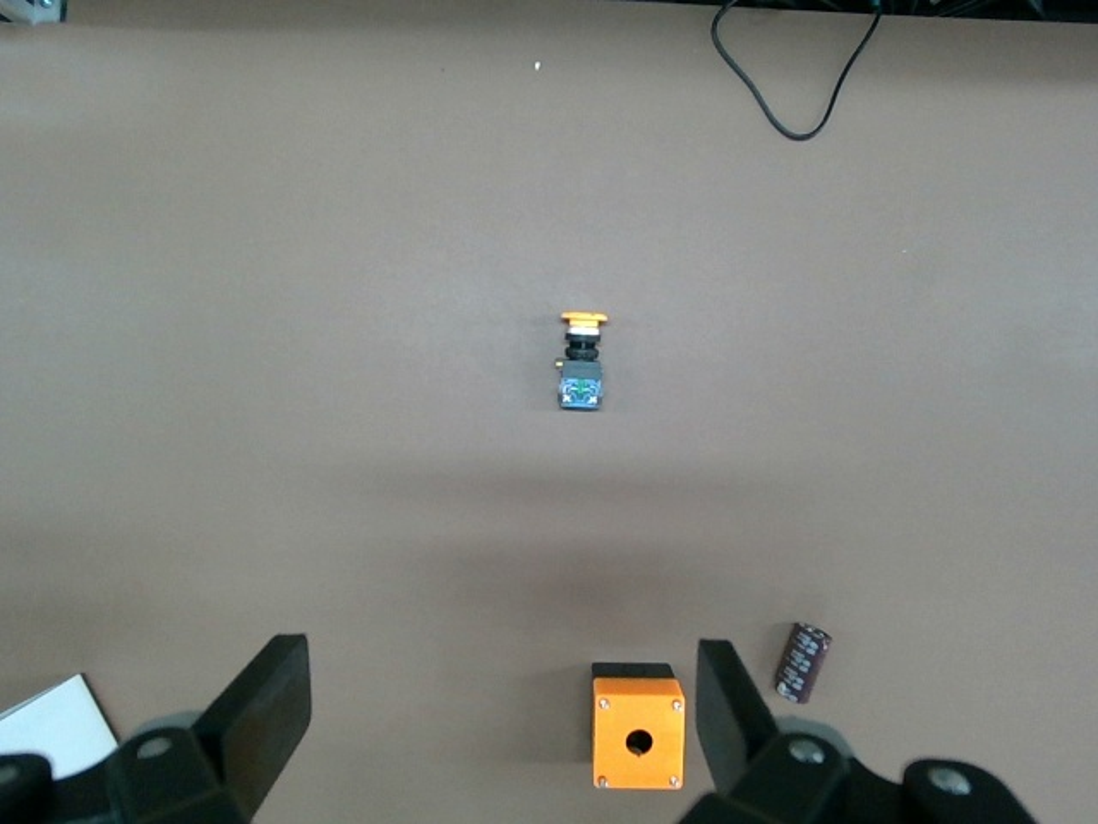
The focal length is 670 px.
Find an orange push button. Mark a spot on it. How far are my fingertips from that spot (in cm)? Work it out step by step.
Where the fingertips would meet: pixel (509, 656), depth ≈ 16.4 cm
Orange push button: pixel (639, 711), depth ≈ 53.0 cm
Ahead = object depth − fingertip depth = 53.0 − 16.4 = 36.6 cm
Right of the fingertips ≈ 7.9 cm
Down from the fingertips ≈ 17.8 cm
Total distance = √(ahead² + right² + down²) = √(36.6² + 7.9² + 17.8²) = 41.5 cm
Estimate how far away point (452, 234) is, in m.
0.57
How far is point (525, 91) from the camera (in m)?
0.56
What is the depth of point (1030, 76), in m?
0.56
